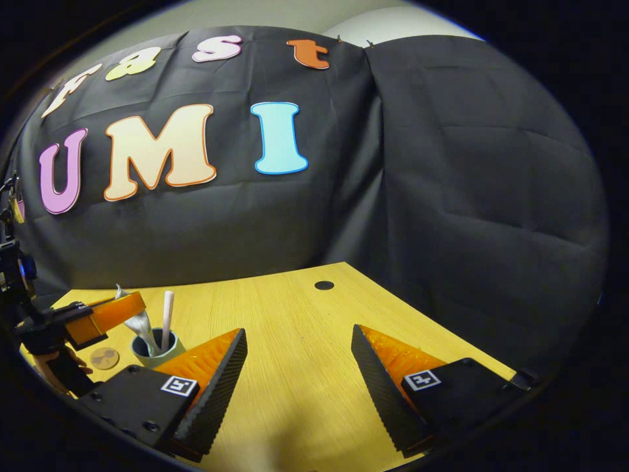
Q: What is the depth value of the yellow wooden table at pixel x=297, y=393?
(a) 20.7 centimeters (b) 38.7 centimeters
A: (a) 20.7 centimeters
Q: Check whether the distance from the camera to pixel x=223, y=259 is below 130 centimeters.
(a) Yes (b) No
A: (a) Yes
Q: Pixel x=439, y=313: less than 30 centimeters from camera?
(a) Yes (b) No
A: (b) No
